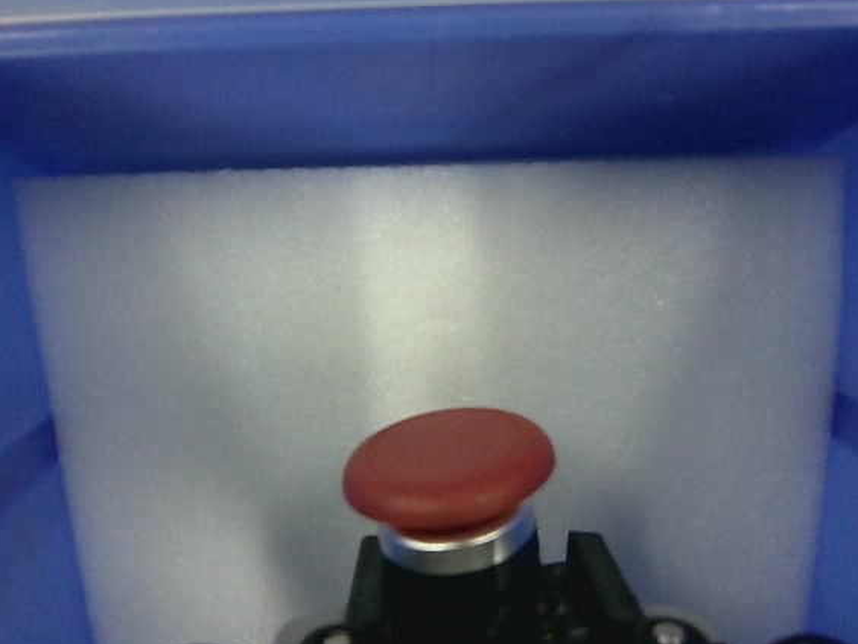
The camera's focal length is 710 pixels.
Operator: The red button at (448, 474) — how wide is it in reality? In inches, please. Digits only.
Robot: 1.6
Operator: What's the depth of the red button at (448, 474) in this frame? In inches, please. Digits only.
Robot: 5.1
